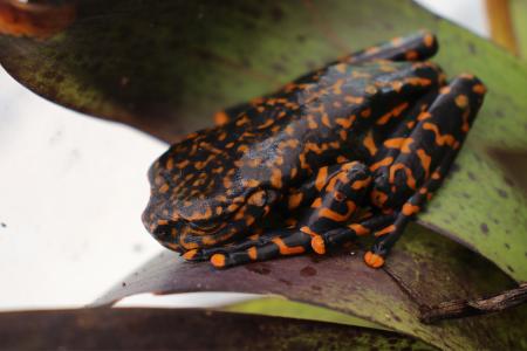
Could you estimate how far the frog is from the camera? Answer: 0.111 m.
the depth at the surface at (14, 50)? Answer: 0.104 m.
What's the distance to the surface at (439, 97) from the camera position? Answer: 0.117 m.
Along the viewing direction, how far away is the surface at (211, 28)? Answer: 0.121 m.
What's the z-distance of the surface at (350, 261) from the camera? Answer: 0.102 m.
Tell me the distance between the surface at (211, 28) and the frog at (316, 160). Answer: 0.022 m.
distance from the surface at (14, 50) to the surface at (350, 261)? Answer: 0.039 m.
